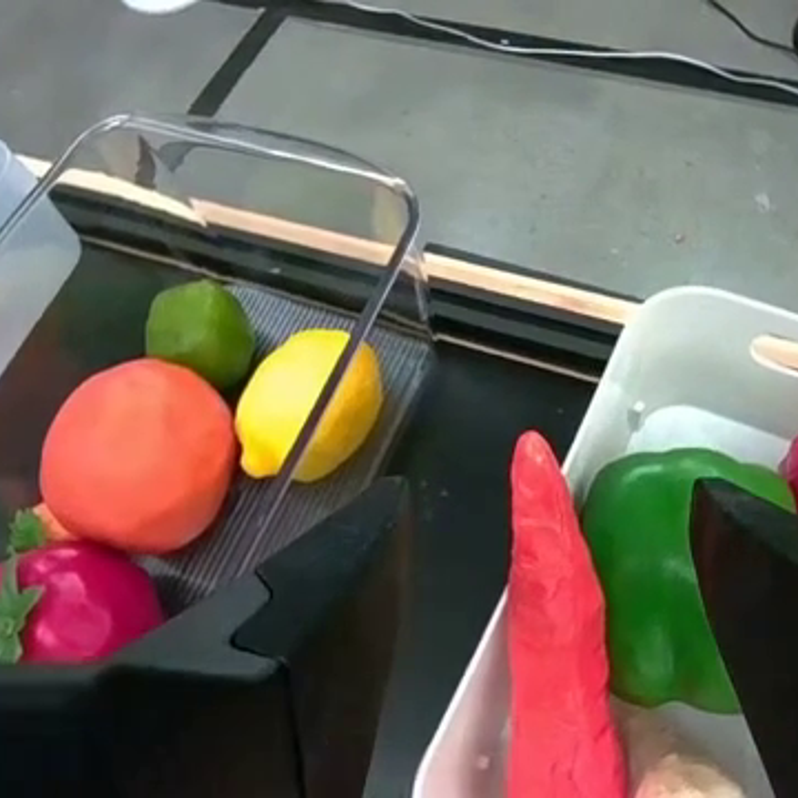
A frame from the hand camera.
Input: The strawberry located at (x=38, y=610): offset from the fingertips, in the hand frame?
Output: 0.168 metres to the left, then 0.098 metres down, then 0.106 metres forward
